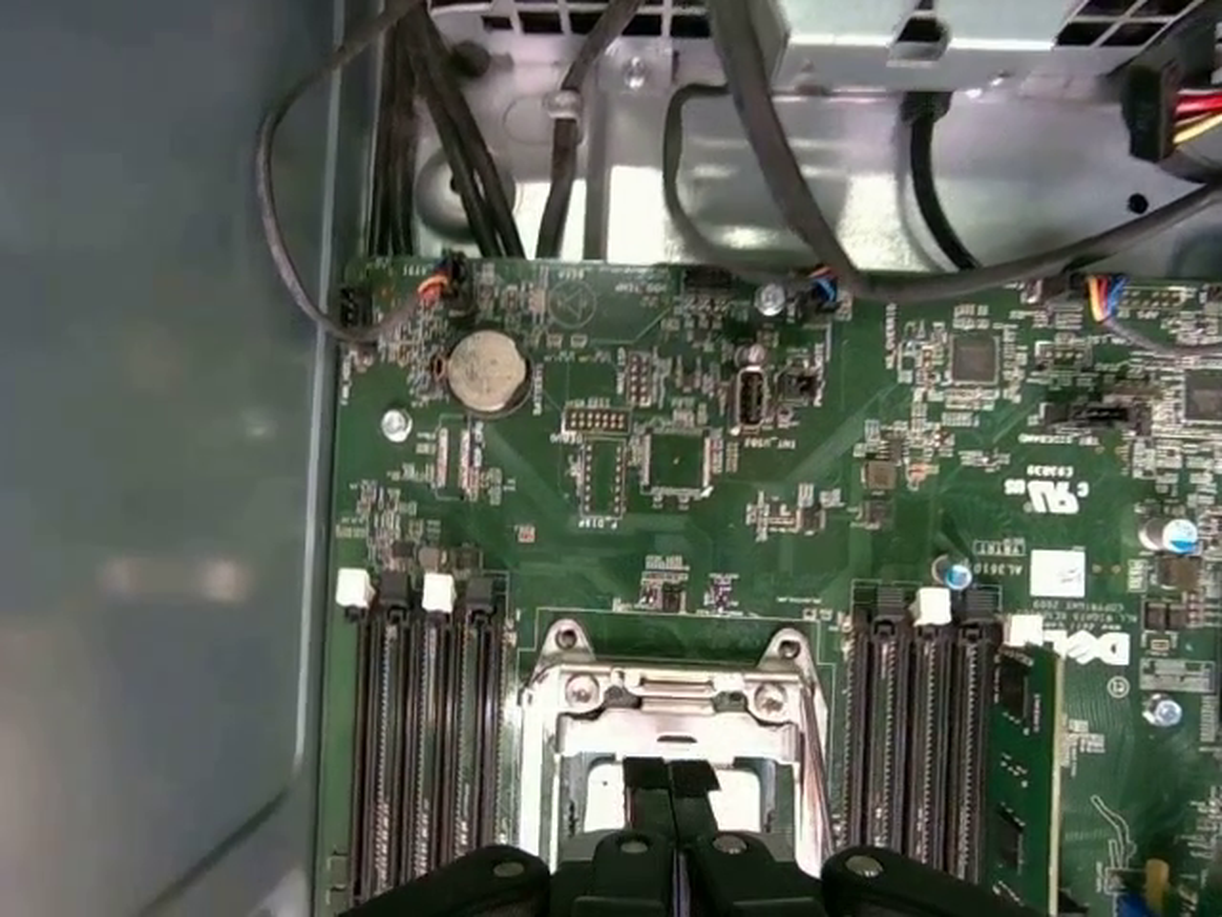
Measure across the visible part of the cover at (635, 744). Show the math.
Real size ≈ 7.6 cm
Edge pixels: (520, 740), (826, 751)
Size in pixels = √((826 - 520)² + (751 - 740)²) = 306 px
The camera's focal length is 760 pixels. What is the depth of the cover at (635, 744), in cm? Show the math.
Depth = focal length · real size / size in pixels = 760 · 7.6 / 306 = 18.9 cm
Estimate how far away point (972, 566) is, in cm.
18.9
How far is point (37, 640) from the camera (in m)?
0.105
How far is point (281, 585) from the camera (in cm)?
17.7
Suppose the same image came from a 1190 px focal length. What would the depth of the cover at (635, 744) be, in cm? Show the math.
Depth = focal length · real size / size in pixels = 1190 · 7.6 / 306 = 29.6 cm
